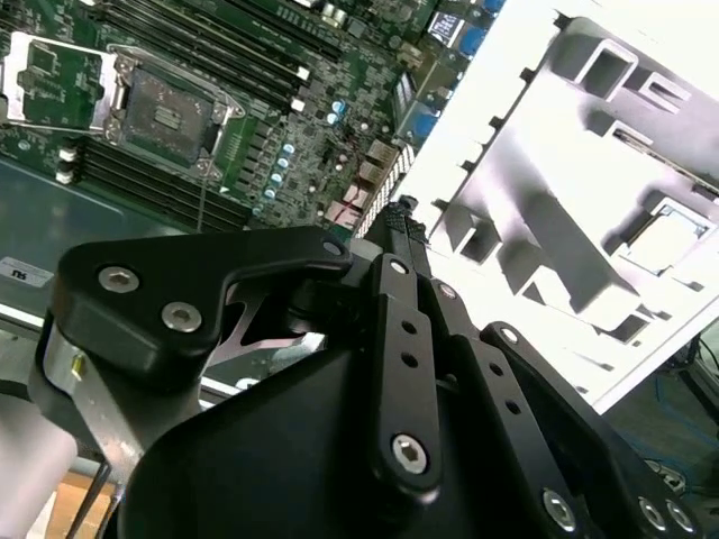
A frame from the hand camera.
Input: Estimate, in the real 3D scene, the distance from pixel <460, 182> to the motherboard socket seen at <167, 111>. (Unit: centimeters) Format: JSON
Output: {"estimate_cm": 23.7}
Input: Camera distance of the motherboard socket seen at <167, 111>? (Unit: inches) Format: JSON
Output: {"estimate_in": 13.0}
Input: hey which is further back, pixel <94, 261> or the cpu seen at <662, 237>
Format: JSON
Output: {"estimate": "cpu seen at <662, 237>"}
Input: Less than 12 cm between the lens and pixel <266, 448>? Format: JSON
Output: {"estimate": true}
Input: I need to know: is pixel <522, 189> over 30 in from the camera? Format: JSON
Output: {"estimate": false}
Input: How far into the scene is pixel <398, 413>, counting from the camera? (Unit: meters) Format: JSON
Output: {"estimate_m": 0.069}
